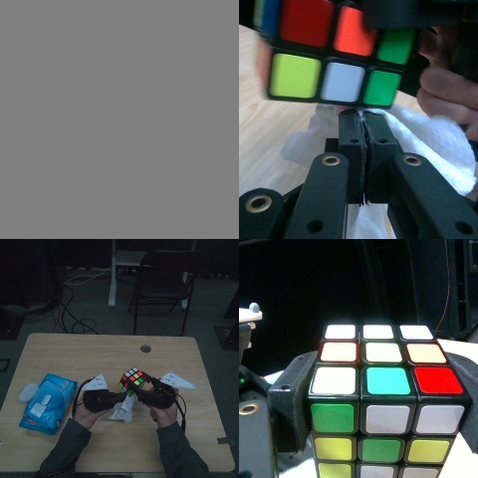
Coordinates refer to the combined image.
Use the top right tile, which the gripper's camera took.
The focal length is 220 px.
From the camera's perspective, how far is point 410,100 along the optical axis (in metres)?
0.443

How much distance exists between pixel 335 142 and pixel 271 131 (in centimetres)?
20.7

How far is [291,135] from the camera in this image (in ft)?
0.906

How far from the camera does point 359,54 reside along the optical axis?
8.0 centimetres

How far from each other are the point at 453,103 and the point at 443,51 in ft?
0.137

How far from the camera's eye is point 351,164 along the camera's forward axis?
7.9 centimetres

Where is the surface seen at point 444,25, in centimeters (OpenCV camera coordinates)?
(3.1, -3.4, 8.1)

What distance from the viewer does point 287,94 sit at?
0.243ft

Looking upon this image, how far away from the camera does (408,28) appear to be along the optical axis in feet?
0.271

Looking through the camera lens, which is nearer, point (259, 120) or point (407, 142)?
point (407, 142)

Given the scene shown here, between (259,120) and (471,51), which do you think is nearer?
(471,51)

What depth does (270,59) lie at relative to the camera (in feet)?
0.219

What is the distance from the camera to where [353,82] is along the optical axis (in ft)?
0.278

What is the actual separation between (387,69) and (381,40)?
0.012m

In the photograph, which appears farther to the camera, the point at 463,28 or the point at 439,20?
the point at 463,28

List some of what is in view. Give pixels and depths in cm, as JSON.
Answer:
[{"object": "cube", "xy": [337, 53], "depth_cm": 7.6}, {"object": "wipe", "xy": [430, 138], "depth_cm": 10.6}]

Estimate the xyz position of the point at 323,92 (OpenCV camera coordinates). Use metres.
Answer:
(-0.013, -0.010, 0.081)

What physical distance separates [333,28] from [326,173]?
47mm
